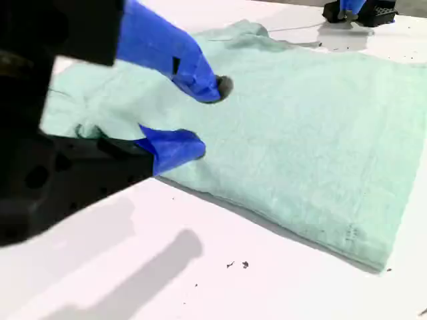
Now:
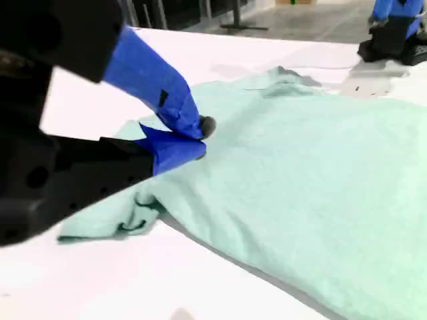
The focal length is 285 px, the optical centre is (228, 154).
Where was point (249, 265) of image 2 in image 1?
[200, 191]
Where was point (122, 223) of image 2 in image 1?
hidden
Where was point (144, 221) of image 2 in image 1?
hidden
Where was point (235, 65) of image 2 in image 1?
[200, 17]
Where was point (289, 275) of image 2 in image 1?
[240, 197]
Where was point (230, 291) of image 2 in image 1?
[179, 212]
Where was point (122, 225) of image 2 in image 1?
hidden
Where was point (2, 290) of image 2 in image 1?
out of view
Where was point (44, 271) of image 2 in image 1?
out of view
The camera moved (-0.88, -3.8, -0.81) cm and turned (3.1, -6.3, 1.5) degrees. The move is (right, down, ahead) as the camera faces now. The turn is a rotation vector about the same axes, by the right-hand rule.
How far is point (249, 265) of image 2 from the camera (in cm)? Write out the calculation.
Same point in image 1: (200, 191)
Lens distortion: too large to triangulate
Depth by eye: about 16.2 cm
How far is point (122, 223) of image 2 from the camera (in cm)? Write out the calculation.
Same point in image 1: hidden, so can't triangulate
Depth by eye: about 19.1 cm
